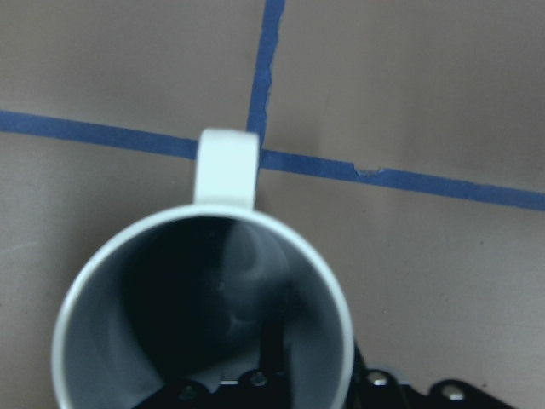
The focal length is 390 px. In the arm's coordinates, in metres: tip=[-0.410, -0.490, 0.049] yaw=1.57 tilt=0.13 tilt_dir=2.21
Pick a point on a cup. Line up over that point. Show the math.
Cup: at (174, 300)
Where the gripper would land: (305, 347)
Error right in the image ≈ -0.058 m
Error up in the image ≈ 0.010 m
Image right, in the arm's axes = (cos(yaw), sin(yaw)) = (cos(1.57), sin(1.57)) = (0.001, 1.000)
Image up, in the arm's axes = (-sin(yaw), cos(yaw)) = (-1.000, 0.001)
Move = error right × image right + error up × image up = -0.058 × (0.001, 1.000) + 0.010 × (-1.000, 0.001) = (-0.010, -0.058) m
New position = tip + move = (-0.410, -0.490) + (-0.010, -0.058) = (-0.420, -0.548) m
Distance to move = √((-0.010)² + (-0.058)²) = 0.059 m
Lined up before the move (within 0.02 m)? 0.059 ≥ 0.02, so no
